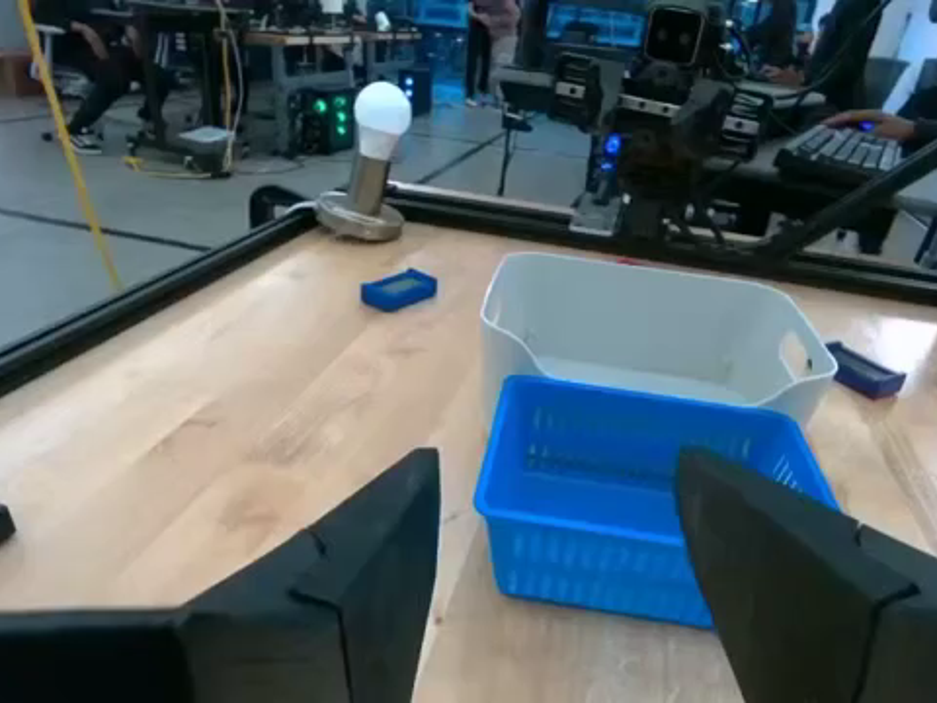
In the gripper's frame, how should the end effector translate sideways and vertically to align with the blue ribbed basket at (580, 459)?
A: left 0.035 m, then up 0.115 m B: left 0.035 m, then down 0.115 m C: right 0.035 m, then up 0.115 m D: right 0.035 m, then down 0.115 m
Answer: D: right 0.035 m, then down 0.115 m
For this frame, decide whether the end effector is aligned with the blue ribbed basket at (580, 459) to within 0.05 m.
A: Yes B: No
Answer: B: No
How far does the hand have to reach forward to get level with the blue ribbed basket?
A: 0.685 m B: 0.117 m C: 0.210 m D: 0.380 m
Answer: C: 0.210 m
